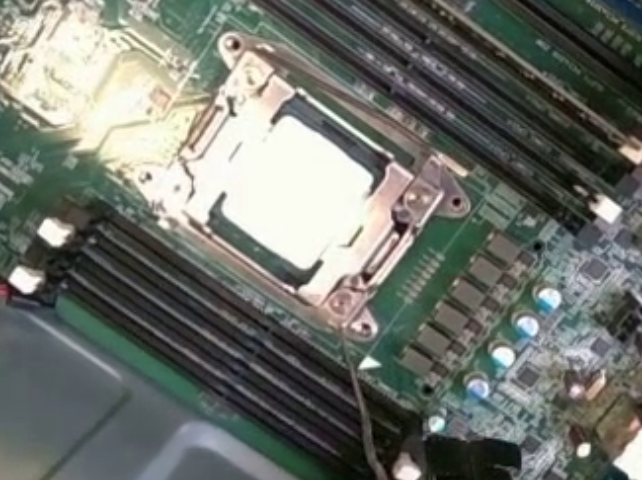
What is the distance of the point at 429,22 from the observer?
258mm

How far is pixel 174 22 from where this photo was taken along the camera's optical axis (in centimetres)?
27.2

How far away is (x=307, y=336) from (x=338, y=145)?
7.1 cm

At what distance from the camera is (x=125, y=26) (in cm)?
27.4

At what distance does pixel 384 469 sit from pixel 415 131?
0.122 metres

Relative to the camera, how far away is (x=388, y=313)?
28.0 cm

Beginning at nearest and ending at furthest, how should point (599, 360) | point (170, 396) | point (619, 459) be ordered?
point (619, 459)
point (599, 360)
point (170, 396)

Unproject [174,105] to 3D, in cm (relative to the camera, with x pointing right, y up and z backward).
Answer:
(-5.0, 4.7, -27.7)

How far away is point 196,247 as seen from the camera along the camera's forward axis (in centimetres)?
28.6

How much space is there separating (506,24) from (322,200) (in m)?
0.086

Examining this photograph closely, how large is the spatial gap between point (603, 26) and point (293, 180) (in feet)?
0.383

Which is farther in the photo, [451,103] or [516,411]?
[516,411]

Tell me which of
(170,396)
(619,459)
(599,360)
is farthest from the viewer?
(170,396)

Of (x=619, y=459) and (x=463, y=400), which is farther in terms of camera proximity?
(x=463, y=400)

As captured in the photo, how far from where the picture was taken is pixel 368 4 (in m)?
0.256

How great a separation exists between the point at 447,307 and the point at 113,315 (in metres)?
0.120

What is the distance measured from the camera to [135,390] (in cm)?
29.1

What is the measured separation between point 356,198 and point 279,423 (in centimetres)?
8.9

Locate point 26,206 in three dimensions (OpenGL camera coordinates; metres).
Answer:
(-0.105, 0.012, -0.292)

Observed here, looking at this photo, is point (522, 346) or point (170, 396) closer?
point (522, 346)

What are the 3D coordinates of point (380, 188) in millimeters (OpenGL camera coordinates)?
(20, 17, -264)

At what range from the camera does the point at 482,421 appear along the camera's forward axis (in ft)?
0.931

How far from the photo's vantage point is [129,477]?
0.249 metres
